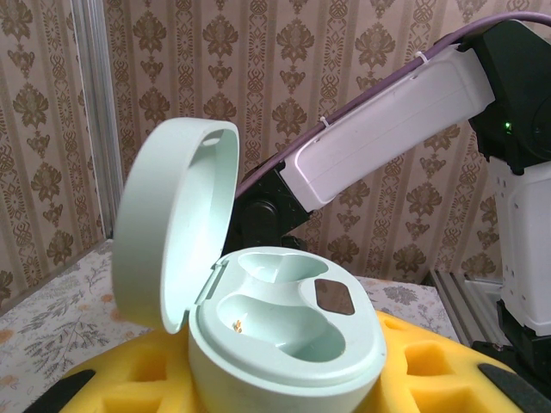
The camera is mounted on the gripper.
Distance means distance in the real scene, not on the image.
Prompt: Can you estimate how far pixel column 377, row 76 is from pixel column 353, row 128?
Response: 378 millimetres

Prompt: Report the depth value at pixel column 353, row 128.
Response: 283 millimetres

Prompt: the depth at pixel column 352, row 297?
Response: 81 millimetres

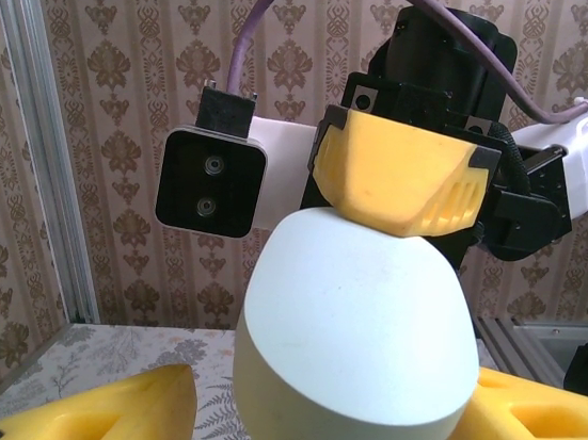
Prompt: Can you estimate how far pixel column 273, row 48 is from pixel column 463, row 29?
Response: 472 millimetres

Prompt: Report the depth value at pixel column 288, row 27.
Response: 618 millimetres

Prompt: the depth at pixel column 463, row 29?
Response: 201 millimetres

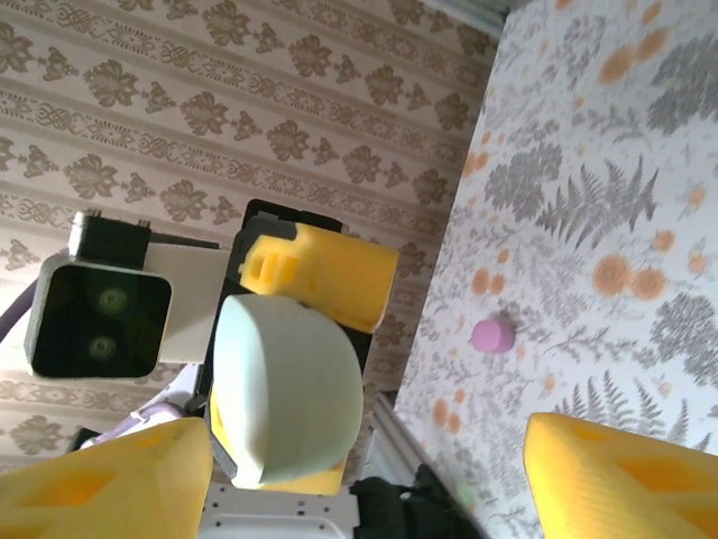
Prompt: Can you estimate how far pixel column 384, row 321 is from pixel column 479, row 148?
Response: 355 millimetres

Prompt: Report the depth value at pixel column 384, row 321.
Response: 839 millimetres

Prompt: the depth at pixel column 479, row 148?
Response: 716 millimetres

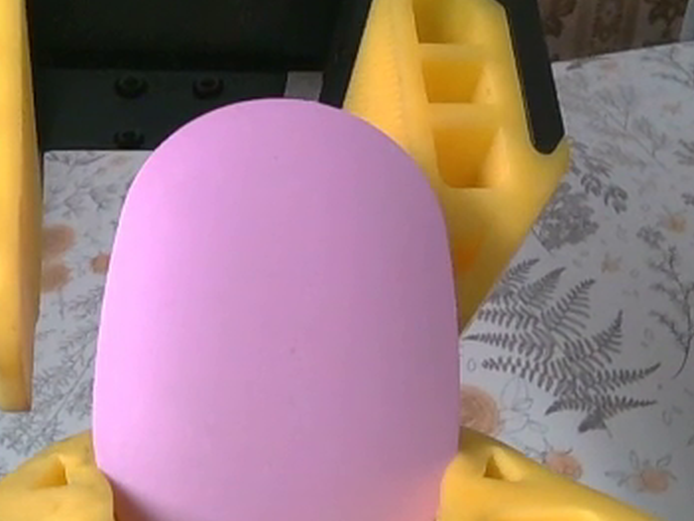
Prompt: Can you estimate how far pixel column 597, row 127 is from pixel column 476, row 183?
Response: 574 millimetres

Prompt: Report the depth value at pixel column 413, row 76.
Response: 116 millimetres

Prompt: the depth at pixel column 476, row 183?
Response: 120 millimetres

